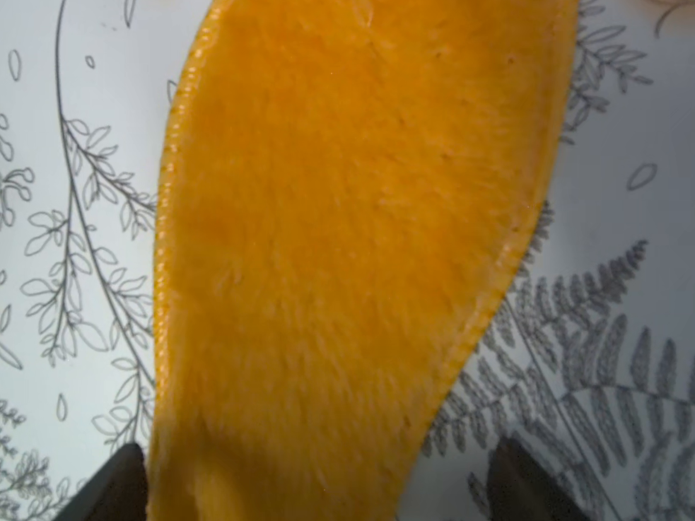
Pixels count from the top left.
Input: What direction, left or right, puts the gripper in line with the insole @ 370,101?
Output: right
Input: What forward distance along the approach axis separates the fingertips from the insole @ 370,101? Answer in mm.
Output: 31 mm
